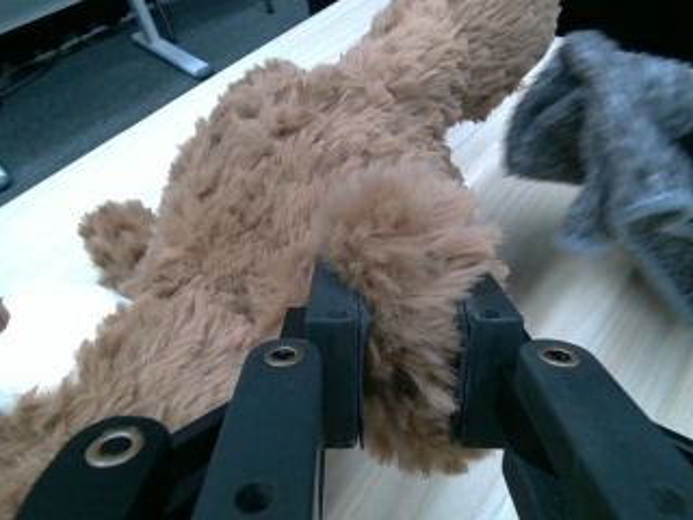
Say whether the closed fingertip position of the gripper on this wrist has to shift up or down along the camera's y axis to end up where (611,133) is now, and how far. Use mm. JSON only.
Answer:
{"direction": "up", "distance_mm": 52}

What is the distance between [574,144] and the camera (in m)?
0.193

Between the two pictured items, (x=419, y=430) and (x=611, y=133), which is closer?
(x=419, y=430)

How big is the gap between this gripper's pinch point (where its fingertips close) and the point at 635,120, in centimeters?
11.6

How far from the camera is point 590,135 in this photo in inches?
6.78

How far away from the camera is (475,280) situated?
0.091 m

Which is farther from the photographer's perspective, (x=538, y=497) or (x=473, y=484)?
(x=473, y=484)

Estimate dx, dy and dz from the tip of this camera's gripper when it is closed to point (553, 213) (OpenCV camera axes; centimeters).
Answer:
(11.4, -3.6, 16.9)

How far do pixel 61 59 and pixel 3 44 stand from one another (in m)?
0.188

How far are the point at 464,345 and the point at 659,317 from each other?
0.203 m

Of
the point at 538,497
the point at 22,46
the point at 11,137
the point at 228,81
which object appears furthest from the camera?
the point at 22,46

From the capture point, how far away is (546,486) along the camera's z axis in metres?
0.067

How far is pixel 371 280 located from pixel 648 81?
14.7 centimetres

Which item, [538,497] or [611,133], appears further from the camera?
[611,133]

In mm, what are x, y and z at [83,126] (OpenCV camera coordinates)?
(-873, -443, 1569)

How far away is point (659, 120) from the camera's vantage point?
0.168 meters

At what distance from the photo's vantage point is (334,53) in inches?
17.23

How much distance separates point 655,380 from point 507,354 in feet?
0.589

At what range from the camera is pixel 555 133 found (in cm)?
19.2

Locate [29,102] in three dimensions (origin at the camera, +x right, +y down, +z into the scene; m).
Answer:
(-1.145, -0.568, 1.707)

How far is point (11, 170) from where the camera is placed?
4.786 feet

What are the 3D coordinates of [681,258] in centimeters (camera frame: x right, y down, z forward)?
(13.3, 0.0, 18.3)

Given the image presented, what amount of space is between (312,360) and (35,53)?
2.304 metres

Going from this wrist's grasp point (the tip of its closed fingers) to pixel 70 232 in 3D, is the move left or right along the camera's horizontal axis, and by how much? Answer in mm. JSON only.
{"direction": "left", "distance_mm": 200}

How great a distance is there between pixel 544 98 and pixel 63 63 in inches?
86.13

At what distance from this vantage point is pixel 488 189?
0.993 feet

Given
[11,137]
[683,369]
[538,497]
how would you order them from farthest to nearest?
1. [11,137]
2. [683,369]
3. [538,497]
